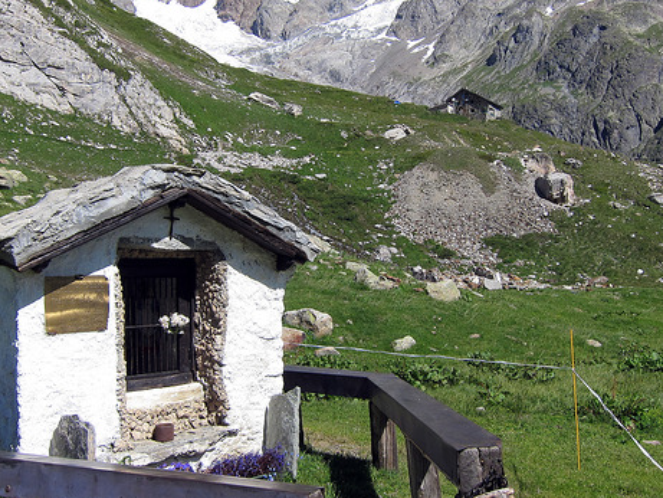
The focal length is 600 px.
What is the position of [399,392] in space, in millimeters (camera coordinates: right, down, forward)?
(982, 2064, 8826)

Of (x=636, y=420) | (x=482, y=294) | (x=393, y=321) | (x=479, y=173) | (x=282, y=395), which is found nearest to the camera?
(x=282, y=395)

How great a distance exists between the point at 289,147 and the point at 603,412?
37937 mm

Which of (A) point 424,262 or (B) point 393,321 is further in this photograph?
(A) point 424,262

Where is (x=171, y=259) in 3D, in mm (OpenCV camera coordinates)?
(-2429, 157, 9265)

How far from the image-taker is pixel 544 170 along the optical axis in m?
45.3

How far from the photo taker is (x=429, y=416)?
712 centimetres

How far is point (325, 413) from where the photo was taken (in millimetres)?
13603

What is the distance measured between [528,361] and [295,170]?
28.0 m

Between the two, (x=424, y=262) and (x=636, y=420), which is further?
(x=424, y=262)

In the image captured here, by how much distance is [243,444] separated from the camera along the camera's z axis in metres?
9.10

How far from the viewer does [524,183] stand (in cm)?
4295

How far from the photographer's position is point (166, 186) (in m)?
7.96

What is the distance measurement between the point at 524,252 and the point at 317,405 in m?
24.7

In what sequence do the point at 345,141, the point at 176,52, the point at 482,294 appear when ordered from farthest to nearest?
the point at 176,52 > the point at 345,141 > the point at 482,294

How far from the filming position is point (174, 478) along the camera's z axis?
4.72 m

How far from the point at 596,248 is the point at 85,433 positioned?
35002mm

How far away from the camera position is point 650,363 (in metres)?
16.1

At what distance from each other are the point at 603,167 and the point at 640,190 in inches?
200

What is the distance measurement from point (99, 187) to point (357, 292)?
14386mm

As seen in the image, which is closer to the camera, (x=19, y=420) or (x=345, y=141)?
(x=19, y=420)

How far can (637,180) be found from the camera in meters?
45.3

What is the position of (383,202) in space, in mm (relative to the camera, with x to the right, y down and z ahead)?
(3411, -3092, 39491)
